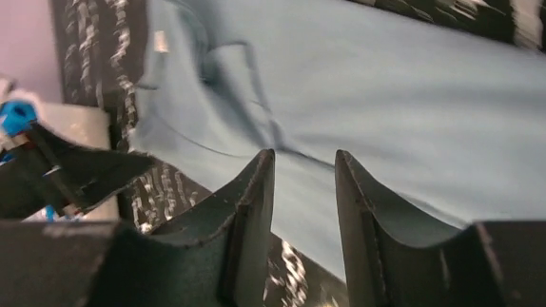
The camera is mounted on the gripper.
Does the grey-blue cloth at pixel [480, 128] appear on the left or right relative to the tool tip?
To reach the grey-blue cloth at pixel [480, 128], the hand has to go right.

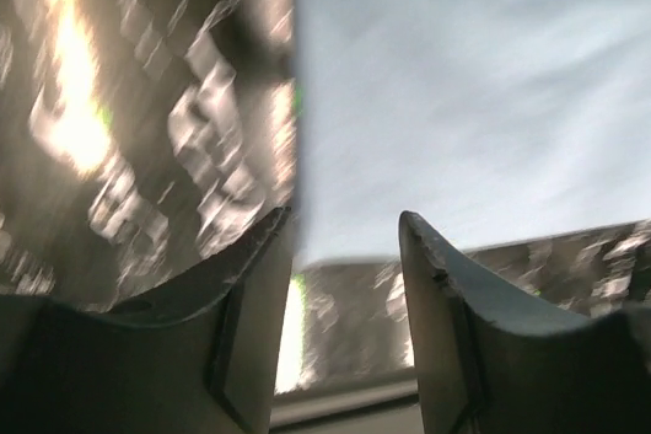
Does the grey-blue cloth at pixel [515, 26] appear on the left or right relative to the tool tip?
To reach the grey-blue cloth at pixel [515, 26], the hand has to go right.

